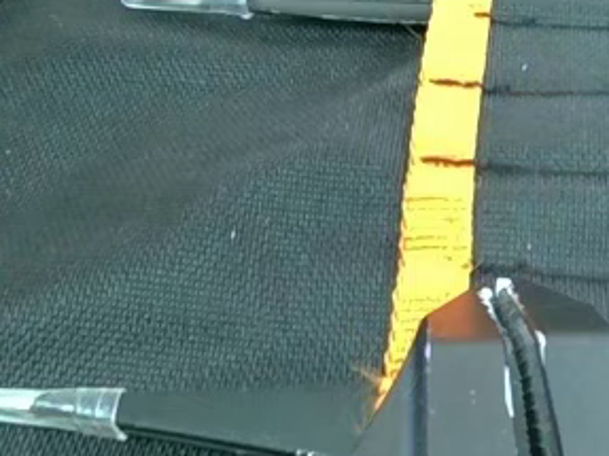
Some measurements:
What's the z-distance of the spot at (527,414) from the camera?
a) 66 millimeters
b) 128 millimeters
a
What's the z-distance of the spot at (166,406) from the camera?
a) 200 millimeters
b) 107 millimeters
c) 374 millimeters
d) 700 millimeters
b
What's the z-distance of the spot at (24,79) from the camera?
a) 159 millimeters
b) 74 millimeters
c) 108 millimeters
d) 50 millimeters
a
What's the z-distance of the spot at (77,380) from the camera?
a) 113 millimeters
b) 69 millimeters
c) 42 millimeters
a
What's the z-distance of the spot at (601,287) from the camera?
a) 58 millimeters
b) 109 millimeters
b
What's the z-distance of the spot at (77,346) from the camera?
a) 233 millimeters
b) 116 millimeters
b
